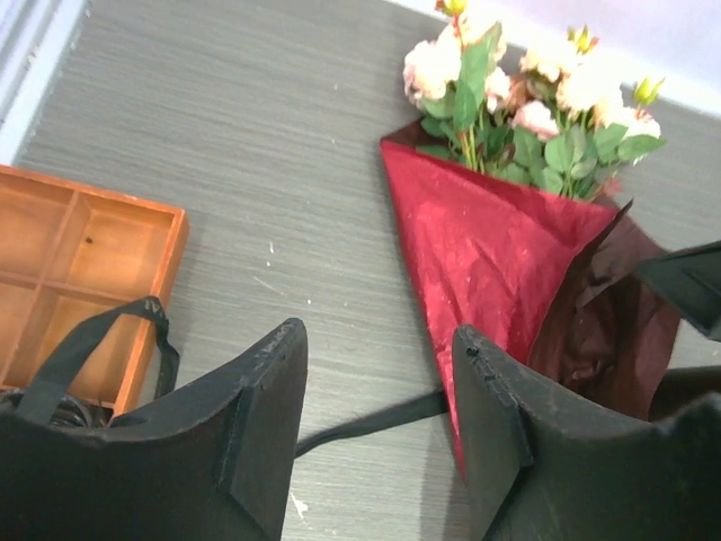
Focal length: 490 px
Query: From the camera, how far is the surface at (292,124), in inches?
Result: about 21.4 inches
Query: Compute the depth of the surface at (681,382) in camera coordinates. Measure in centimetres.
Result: about 44.1 centimetres
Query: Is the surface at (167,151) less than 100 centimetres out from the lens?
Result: yes
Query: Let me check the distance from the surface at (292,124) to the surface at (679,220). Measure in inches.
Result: about 20.6 inches
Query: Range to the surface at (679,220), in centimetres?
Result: about 63.4 centimetres
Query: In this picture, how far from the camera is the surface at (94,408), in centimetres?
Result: about 37.4 centimetres
